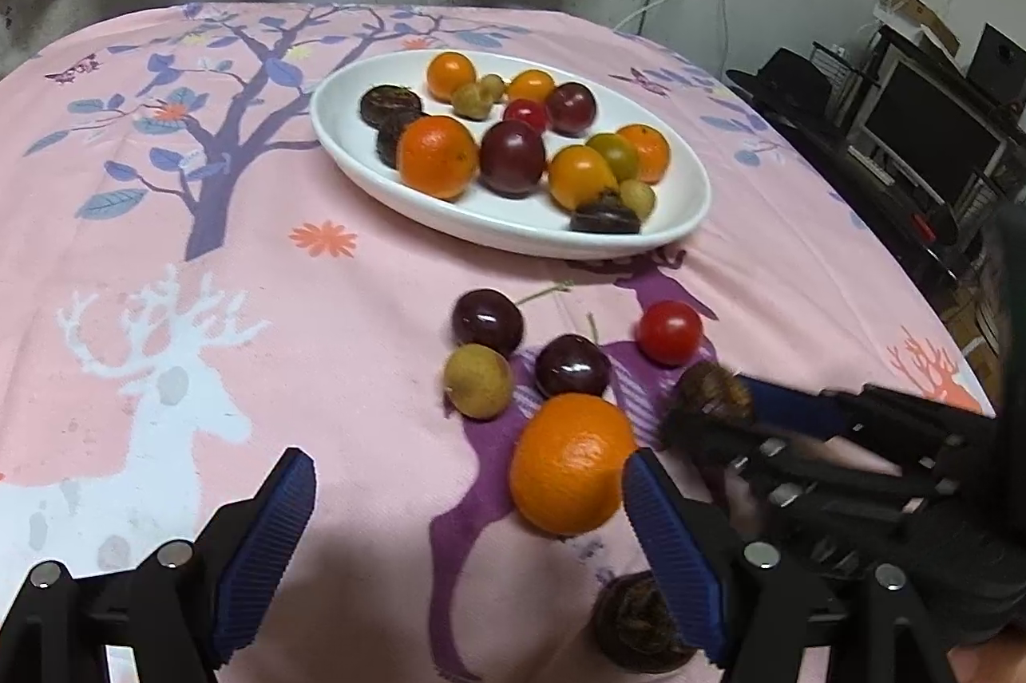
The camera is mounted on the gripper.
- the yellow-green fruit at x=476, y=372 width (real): 0.025 m
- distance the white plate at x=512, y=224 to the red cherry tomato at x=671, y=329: 0.084 m
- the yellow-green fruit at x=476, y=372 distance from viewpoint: 0.169 m
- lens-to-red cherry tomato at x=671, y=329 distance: 0.205 m
